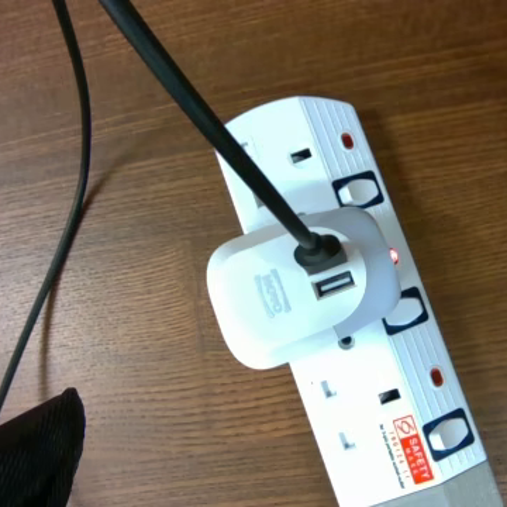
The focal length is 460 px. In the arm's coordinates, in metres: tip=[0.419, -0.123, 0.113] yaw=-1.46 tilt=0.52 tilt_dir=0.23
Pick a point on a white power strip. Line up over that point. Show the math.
White power strip: pixel (397, 437)
Spot straight below the gripper: (319, 355)
Offset right in the image ≈ 0.032 m
Offset up in the image ≈ -0.033 m
Image right, in the arm's axes = (cos(yaw), sin(yaw)) = (cos(-1.46), sin(-1.46)) = (0.111, -0.994)
Image up, in the arm's axes = (-sin(yaw), cos(yaw)) = (0.994, 0.111)
Move = offset right × image right + offset up × image up = 0.032 × (0.111, -0.994) + (-0.033) × (0.994, 0.111) = (-0.029, -0.035) m
New position = tip + move = (0.419, -0.123) + (-0.029, -0.035) = (0.390, -0.158) m
Length of the move = √((-0.029)² + (-0.035)²) = 0.045 m
Lined up to begin with (within 0.02 m)? 0.045 ≥ 0.02, so no
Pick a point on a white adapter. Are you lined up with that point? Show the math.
White adapter: pixel (288, 310)
Spot straight below the gripper: (319, 355)
Offset right in the image ≈ -0.011 m
Offset up in the image ≈ 0.020 m
Image right, in the arm's axes = (cos(yaw), sin(yaw)) = (cos(-1.46), sin(-1.46)) = (0.111, -0.994)
Image up, in the arm's axes = (-sin(yaw), cos(yaw)) = (0.994, 0.111)
Move = offset right × image right + offset up × image up = -0.011 × (0.111, -0.994) + 0.020 × (0.994, 0.111) = (0.019, 0.013) m
New position = tip + move = (0.419, -0.123) + (0.019, 0.013) = (0.438, -0.110) m
Length of the move = √(0.019² + 0.013²) = 0.023 m
Lined up (within 0.02 m)? 0.023 ≥ 0.02, so no
